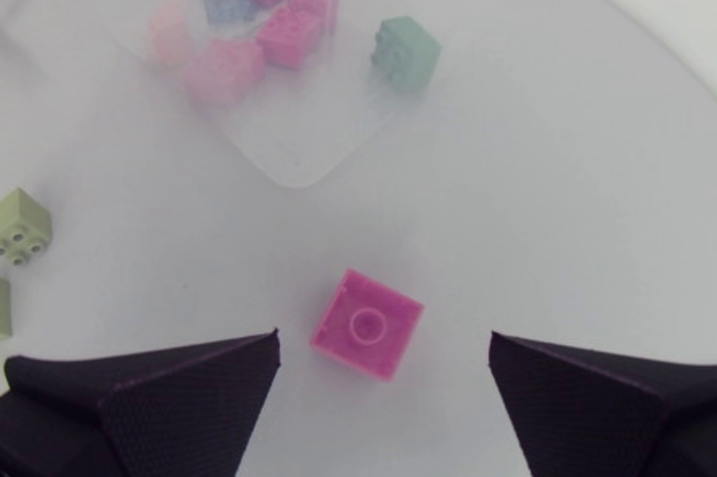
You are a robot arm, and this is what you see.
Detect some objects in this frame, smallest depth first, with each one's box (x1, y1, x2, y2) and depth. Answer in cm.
- magenta toy brick: [310, 270, 423, 381], 12.7 cm
- pink toy brick: [150, 0, 193, 66], 15.3 cm
- pink toy brick: [183, 40, 264, 106], 15.5 cm
- teal toy brick: [371, 16, 442, 92], 16.8 cm
- magenta toy brick: [257, 6, 322, 69], 16.8 cm

